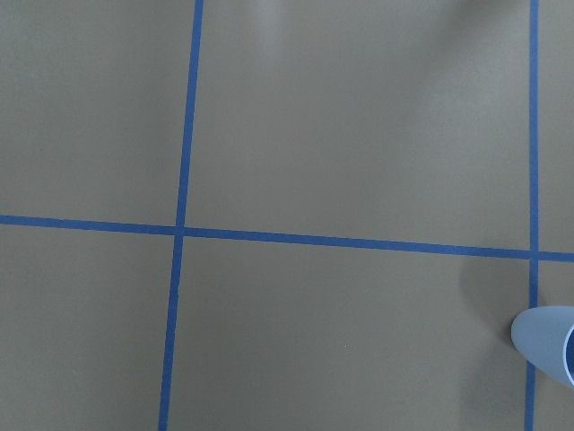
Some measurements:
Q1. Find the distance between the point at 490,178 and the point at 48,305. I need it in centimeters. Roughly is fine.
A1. 51

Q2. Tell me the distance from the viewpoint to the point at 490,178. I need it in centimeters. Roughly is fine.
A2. 48

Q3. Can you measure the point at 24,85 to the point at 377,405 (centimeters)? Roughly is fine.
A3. 53

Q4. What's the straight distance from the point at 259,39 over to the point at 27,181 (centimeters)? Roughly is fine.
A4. 31

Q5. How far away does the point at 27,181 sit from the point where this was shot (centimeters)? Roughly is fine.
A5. 47

